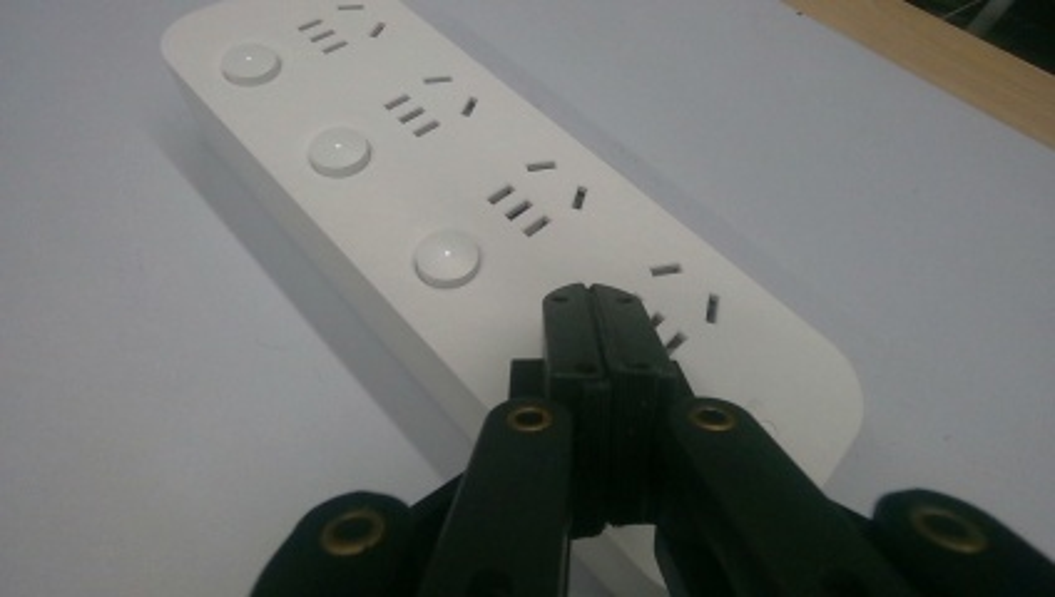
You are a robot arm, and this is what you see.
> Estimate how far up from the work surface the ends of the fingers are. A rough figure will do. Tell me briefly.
The tips are 3 cm up.
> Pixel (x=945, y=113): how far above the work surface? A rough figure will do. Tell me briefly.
It's 0 cm up.
